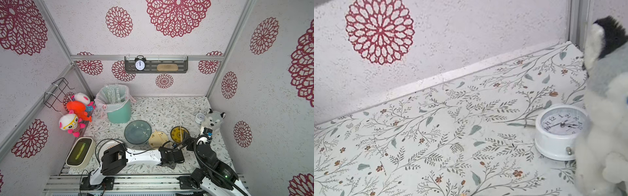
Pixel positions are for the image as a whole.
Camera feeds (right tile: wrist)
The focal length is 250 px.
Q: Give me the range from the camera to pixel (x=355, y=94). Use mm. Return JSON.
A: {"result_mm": 702}
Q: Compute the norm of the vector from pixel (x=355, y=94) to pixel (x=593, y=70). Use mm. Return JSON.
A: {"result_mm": 610}
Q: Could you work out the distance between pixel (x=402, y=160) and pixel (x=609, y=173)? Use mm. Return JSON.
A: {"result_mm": 357}
